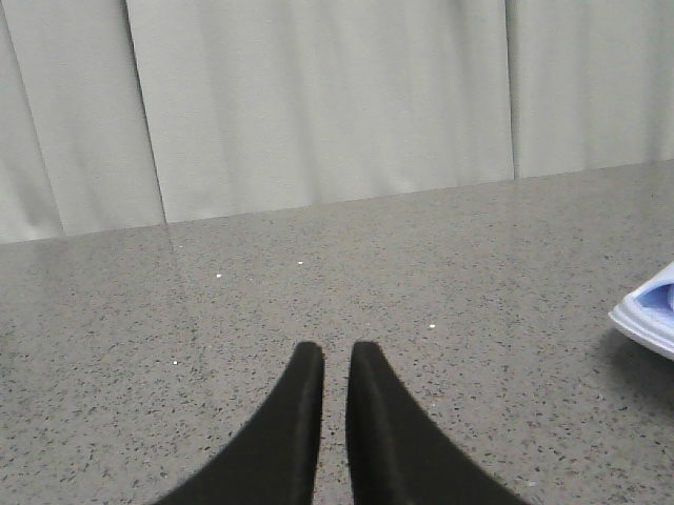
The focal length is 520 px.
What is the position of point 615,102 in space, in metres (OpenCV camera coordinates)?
(0.346, -0.161, 0.653)

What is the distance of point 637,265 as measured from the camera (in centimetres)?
38.8

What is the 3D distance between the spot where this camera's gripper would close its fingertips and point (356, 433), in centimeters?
2.2

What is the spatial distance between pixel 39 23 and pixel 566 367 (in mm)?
576

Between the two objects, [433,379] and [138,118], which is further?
[138,118]

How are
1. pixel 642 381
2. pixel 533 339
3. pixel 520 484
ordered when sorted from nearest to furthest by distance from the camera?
pixel 520 484 → pixel 642 381 → pixel 533 339

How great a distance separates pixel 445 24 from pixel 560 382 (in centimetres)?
45.7

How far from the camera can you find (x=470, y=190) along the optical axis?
623 millimetres

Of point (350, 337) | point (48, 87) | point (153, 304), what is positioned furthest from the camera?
point (48, 87)

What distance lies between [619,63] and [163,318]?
601 millimetres

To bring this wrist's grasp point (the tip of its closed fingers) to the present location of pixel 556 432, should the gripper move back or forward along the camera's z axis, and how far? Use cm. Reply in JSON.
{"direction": "forward", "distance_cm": 12.1}

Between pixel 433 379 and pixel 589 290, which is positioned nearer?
pixel 433 379

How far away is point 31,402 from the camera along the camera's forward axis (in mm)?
307

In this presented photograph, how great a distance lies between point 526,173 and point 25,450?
0.582 meters

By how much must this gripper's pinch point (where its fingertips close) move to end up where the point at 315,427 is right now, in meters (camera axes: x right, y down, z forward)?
(-0.003, -0.003, -0.036)

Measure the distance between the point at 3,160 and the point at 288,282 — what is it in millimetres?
387

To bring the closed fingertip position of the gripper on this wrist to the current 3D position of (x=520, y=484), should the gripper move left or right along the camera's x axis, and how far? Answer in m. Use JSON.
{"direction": "right", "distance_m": 0.075}

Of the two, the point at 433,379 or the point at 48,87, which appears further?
the point at 48,87

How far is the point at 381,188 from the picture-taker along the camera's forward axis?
0.648 m

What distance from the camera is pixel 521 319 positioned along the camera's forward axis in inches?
13.12

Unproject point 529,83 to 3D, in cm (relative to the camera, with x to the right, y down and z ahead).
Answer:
(22.5, -17.4, 61.5)

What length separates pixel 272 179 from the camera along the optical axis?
622mm

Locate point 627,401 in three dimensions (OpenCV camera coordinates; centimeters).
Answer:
(13.9, 8.1, 25.1)

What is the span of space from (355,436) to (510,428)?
0.174m

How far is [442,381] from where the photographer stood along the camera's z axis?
282 millimetres

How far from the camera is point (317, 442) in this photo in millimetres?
83

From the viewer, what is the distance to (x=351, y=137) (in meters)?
0.632
